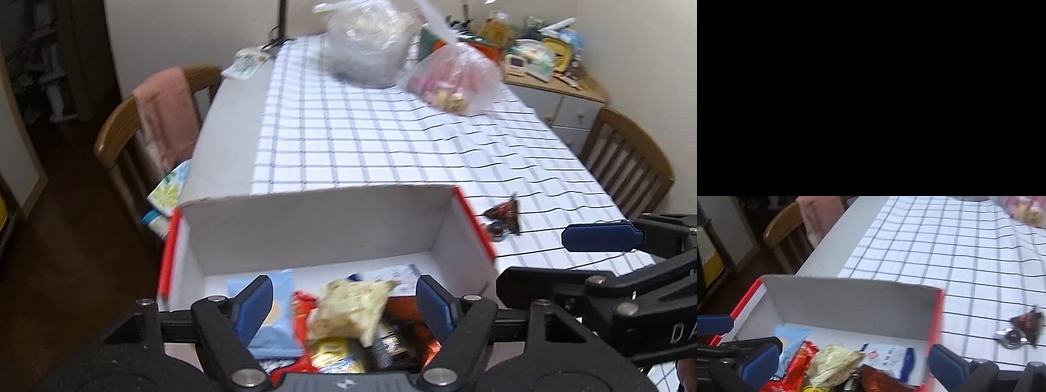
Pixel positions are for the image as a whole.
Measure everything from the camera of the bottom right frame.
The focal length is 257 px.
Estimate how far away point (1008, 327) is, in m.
0.34
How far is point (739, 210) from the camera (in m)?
2.04
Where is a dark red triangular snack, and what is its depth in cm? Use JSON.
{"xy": [1029, 323], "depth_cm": 29.8}
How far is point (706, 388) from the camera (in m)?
0.07
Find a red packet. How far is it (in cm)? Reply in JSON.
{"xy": [788, 379], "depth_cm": 30.3}
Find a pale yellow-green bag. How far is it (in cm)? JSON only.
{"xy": [834, 361], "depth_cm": 28.9}
